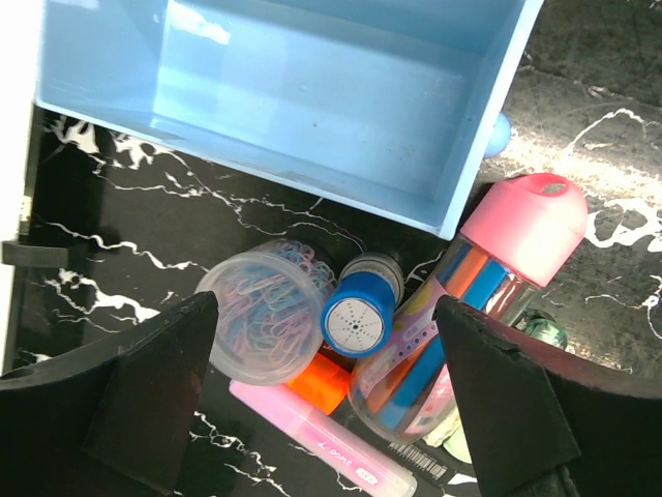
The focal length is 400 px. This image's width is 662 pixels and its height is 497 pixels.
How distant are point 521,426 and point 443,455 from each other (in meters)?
0.15

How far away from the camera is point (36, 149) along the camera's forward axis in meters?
0.21

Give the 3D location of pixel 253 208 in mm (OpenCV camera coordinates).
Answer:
(-43, -24, 221)

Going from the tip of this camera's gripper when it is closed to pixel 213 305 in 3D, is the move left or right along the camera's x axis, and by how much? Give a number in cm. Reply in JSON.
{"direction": "left", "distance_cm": 4.2}

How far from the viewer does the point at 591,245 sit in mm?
190

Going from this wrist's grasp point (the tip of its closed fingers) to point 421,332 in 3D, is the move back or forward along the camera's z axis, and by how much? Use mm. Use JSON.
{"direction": "forward", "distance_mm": 25}

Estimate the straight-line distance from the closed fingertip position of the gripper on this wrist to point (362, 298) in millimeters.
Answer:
14

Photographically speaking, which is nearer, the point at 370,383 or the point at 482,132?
the point at 482,132

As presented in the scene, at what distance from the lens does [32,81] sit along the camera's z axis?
155 millimetres

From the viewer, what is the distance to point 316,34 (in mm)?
194

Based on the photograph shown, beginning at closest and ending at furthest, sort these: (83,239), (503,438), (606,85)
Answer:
(503,438) → (606,85) → (83,239)

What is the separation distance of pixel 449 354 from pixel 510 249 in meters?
0.05

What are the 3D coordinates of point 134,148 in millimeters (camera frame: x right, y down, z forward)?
(-113, -59, 230)

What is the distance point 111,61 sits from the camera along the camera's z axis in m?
0.18

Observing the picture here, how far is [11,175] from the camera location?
212 mm

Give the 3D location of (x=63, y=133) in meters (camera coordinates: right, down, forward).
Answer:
(-0.160, -0.071, 0.237)

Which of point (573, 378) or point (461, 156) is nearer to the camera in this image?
point (573, 378)

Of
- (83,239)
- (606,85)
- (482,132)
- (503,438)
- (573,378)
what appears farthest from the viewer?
(83,239)

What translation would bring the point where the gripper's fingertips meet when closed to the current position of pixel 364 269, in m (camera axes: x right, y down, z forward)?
(0.017, -0.011, 0.037)

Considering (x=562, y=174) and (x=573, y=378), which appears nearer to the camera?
(x=573, y=378)

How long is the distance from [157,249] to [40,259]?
0.06 m

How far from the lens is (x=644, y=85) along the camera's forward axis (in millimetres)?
174

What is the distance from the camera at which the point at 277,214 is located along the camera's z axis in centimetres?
21.9

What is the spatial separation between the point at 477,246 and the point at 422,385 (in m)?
0.06

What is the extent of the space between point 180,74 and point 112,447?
19.3cm

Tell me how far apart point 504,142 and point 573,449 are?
114 millimetres

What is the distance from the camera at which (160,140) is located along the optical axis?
14.8cm
